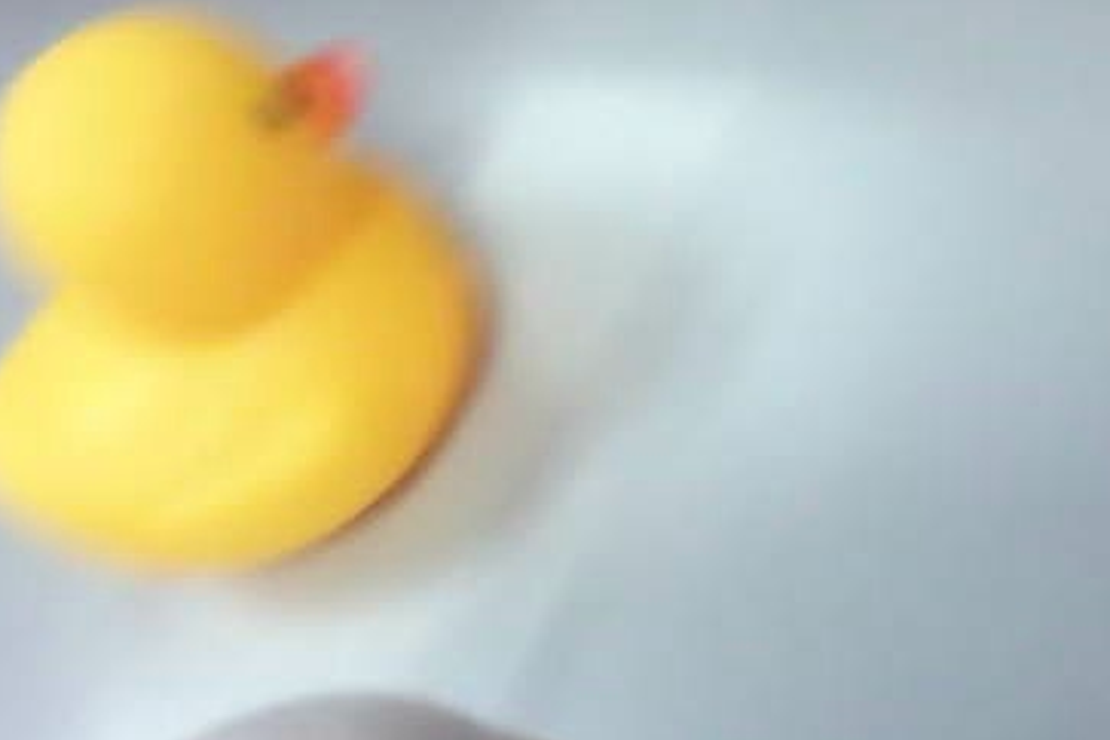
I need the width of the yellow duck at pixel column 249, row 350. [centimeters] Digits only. 3.8
